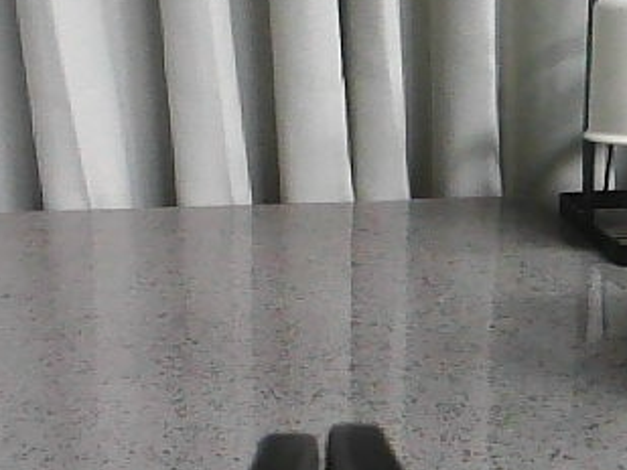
For the spot at 520,402 and the spot at 88,1, whose distance to the camera is larger? Answer in a sentence.
=> When the spot at 520,402 and the spot at 88,1 are compared by camera distance, the farther is the spot at 88,1.
For the spot at 151,434 and the spot at 463,49, whose distance to the camera is larger? Answer in a sentence.
=> When the spot at 151,434 and the spot at 463,49 are compared by camera distance, the farther is the spot at 463,49.
For the spot at 471,361 and the spot at 67,59, whose distance to the camera is larger? Answer in a sentence.
=> When the spot at 471,361 and the spot at 67,59 are compared by camera distance, the farther is the spot at 67,59.
What's the depth of the spot at 299,292 in this frame? Answer in a sentence.
=> The distance between the lens and the spot at 299,292 is 0.583 m.
